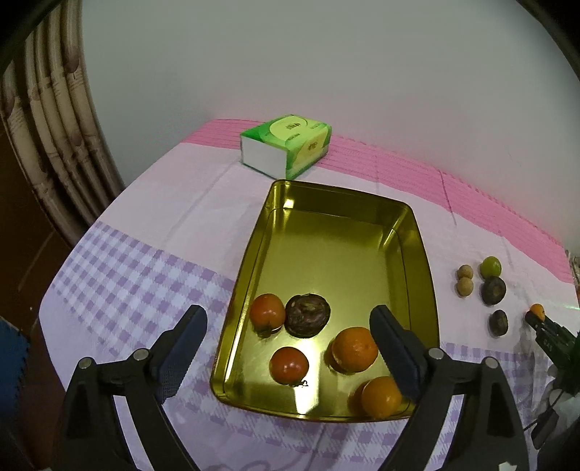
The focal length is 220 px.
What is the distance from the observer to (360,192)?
0.829 ft

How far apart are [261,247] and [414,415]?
0.710ft

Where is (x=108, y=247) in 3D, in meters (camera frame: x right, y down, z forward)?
(-0.250, 0.004, 0.235)

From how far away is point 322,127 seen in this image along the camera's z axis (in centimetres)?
33.6

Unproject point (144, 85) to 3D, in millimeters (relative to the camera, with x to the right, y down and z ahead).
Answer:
(-440, -488, 441)

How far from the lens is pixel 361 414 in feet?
0.479

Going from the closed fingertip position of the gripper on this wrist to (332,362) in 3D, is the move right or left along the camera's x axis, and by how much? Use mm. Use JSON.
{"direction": "right", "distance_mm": 39}

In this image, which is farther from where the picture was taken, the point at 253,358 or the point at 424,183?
the point at 424,183

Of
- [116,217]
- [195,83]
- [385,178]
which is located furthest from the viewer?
[195,83]

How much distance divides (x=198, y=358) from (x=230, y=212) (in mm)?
183

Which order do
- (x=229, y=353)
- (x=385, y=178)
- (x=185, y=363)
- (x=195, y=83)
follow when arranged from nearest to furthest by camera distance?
1. (x=185, y=363)
2. (x=229, y=353)
3. (x=385, y=178)
4. (x=195, y=83)

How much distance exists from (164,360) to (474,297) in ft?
1.108

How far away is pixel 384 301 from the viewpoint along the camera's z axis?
217mm

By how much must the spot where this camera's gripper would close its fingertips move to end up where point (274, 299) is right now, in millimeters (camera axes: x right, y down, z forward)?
(-12, 11, 56)

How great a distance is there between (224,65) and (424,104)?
443 mm

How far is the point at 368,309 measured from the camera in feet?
0.692

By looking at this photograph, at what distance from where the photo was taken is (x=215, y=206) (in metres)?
0.289

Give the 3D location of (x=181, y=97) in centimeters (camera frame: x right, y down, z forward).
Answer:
(-29.5, -40.6, 46.3)

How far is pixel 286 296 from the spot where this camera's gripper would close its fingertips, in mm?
87

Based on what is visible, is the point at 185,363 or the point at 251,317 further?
the point at 251,317

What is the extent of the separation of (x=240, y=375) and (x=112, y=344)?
14.3cm

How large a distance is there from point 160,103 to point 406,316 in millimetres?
767

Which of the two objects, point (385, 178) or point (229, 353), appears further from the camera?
point (385, 178)

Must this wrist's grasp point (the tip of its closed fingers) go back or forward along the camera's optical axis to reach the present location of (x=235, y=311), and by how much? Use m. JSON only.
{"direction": "forward", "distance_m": 0.044}

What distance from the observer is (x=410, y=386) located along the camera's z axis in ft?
0.198

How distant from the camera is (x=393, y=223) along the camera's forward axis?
10.65 inches

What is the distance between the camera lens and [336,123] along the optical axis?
42.6cm
